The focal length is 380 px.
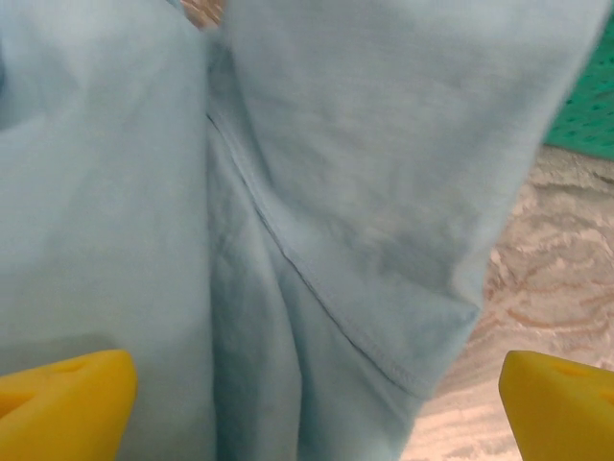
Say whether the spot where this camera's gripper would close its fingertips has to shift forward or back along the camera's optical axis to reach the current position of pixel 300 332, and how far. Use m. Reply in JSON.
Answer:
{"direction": "forward", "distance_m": 0.042}

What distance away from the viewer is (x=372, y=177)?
0.14 metres

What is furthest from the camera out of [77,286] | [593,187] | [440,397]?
[593,187]

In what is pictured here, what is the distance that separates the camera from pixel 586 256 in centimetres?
18.9

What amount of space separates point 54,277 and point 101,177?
0.03 m

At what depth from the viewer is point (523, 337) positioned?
169mm

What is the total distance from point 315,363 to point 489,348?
83mm

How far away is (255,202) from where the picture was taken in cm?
14.3

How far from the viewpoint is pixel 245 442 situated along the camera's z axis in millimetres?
122

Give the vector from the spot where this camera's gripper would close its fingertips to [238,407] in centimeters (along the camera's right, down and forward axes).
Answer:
(-2.6, 2.4, 3.2)

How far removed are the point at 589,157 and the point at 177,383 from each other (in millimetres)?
240

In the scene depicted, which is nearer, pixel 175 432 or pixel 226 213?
pixel 175 432

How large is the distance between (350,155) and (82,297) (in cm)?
9.5

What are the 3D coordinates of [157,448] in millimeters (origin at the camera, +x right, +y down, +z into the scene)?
(-44, 61, 105)

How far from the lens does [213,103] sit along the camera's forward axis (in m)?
0.15

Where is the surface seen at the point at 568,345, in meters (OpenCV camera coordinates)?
(0.118, 0.052, 0.171)

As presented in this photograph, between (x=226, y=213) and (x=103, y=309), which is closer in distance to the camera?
(x=103, y=309)

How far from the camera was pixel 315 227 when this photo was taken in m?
0.14

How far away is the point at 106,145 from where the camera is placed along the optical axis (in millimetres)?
120

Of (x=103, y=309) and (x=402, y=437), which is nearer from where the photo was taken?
(x=103, y=309)

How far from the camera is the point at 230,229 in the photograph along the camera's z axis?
140mm

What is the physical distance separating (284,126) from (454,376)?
12.4cm

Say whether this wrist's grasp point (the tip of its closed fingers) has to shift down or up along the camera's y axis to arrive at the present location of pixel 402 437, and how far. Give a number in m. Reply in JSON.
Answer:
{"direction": "down", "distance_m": 0.040}

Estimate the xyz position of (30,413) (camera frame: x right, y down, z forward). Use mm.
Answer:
(-48, 31, 63)

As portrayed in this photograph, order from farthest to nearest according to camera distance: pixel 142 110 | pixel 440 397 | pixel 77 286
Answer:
pixel 440 397 → pixel 142 110 → pixel 77 286

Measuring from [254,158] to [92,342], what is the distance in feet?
0.27

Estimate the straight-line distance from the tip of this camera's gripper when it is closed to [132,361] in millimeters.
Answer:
47
